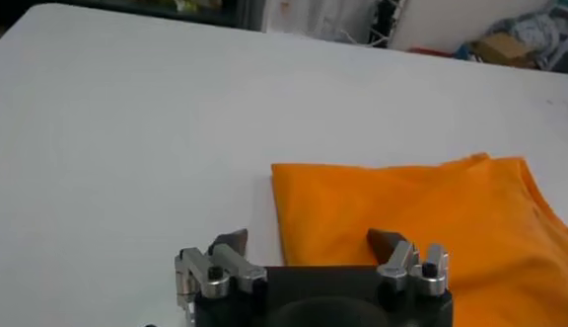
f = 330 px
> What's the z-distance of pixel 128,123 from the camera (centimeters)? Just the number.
30.9
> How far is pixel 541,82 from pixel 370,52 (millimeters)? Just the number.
421
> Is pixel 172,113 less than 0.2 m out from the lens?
no
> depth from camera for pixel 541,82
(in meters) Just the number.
0.682
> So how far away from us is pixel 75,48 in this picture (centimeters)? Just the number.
38.8
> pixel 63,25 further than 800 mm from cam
no
